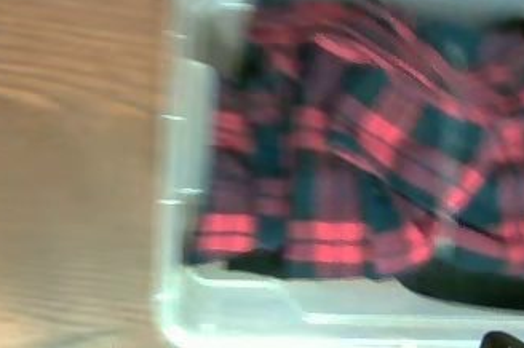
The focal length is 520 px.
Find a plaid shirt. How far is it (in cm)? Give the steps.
Pixel: (430, 139)
Endpoints: (427, 260), (428, 19)
Span in the image = √((428 − 427)² + (260 − 19)²) = 241 px
Actual span ≈ 17.3 cm
Depth = focal length × actual span / span in the image = 520 × 17.3 / 241 = 37.3 cm
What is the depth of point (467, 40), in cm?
37.1
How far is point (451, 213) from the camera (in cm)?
35.0
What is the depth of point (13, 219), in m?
0.443
